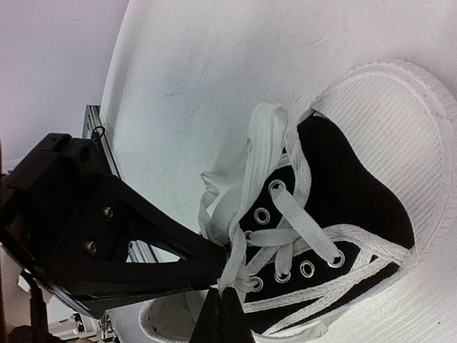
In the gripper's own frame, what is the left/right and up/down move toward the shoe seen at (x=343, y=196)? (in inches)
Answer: Shift it 1.9 inches right and 1.5 inches up.
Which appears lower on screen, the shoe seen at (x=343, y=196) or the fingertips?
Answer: The fingertips are lower in the camera image.
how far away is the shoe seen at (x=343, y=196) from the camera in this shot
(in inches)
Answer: It's 3.7 inches away.
